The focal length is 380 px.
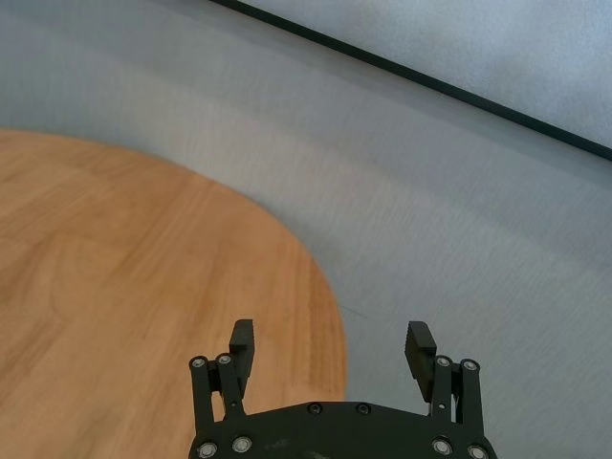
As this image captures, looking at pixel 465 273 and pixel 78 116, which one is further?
pixel 78 116

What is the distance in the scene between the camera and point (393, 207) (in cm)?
54.0

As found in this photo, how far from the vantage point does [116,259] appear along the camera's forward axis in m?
0.37

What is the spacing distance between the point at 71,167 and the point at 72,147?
0.212 ft

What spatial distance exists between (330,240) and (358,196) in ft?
0.28

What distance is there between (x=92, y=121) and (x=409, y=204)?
527 millimetres

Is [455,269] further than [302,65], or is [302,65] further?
[455,269]

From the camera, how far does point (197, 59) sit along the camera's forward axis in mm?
531

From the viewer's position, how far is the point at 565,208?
1.565ft

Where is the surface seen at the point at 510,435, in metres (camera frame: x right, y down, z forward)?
(0.353, 0.353, 0.646)

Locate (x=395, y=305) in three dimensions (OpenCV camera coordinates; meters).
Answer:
(0.143, 0.118, 0.604)

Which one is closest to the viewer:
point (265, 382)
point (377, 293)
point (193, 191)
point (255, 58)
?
point (265, 382)

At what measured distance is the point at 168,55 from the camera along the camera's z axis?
0.54 m

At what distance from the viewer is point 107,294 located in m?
0.33

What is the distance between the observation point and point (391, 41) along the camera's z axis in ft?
1.45

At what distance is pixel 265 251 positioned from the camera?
1.549ft

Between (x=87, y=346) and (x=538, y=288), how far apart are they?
55.2 cm

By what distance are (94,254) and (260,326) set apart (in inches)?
6.98

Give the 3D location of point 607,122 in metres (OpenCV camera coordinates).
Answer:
(0.335, -0.121, 0.414)

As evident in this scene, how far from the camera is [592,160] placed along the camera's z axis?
445mm

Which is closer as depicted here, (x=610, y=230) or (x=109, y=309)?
(x=109, y=309)

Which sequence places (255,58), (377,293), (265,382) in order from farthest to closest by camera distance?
(377,293)
(255,58)
(265,382)

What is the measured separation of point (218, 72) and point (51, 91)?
31.0 centimetres
